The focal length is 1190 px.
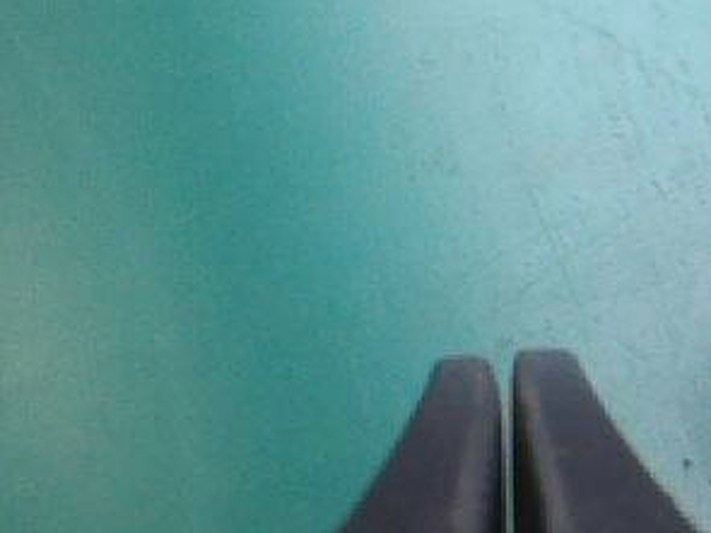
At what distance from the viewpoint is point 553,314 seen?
1.473 feet

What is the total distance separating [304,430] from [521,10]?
19.6 centimetres

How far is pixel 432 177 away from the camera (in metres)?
0.48

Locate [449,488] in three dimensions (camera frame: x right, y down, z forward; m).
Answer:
(0.007, 0.016, 0.092)

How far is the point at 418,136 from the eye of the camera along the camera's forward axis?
0.49m

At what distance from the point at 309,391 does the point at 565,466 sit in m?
0.37

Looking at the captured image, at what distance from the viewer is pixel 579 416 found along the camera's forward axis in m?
0.10

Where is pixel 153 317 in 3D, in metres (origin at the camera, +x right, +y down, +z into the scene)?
(-0.078, 0.019, 0.486)

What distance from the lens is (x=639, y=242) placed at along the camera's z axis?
0.45 metres

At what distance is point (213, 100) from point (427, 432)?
43.2 centimetres

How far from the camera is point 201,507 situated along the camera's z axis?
45.3 cm

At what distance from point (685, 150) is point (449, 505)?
396 mm

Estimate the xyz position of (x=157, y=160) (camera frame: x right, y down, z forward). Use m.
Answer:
(-0.083, -0.045, 0.513)

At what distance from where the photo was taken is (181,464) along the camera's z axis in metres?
0.46

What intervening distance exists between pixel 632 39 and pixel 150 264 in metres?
0.22

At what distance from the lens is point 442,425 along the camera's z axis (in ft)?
0.33

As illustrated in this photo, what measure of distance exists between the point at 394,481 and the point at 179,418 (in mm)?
383

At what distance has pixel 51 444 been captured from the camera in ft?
1.56
